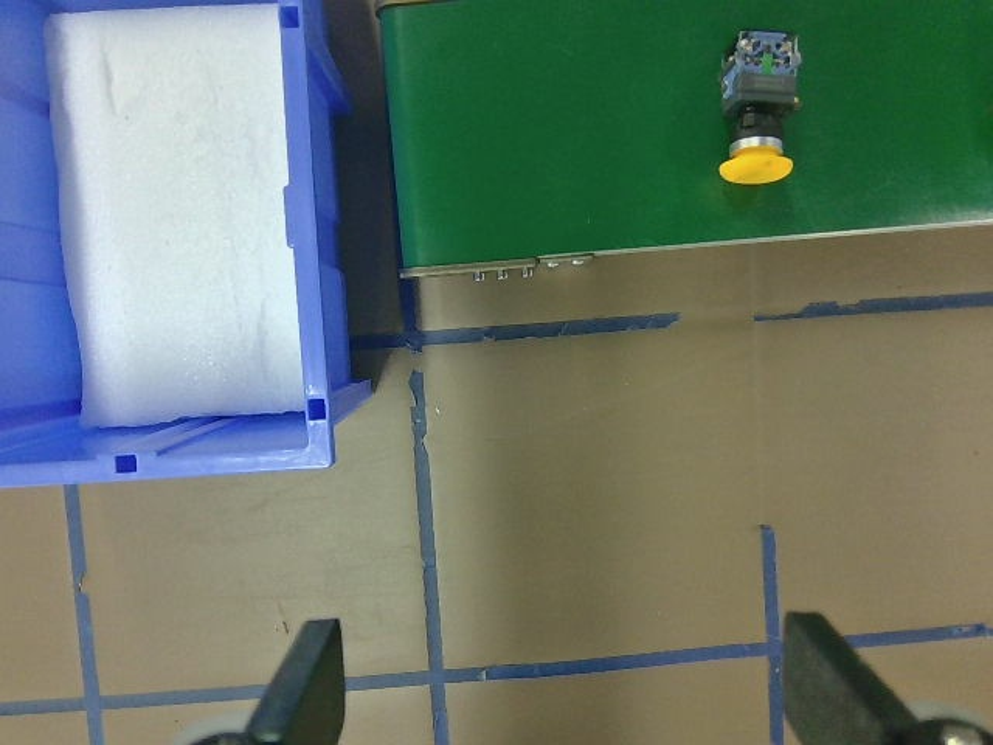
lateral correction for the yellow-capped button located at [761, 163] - right
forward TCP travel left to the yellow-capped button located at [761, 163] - 0.260 m
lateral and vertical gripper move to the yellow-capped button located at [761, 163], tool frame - right by 0.134 m; up by 0.150 m
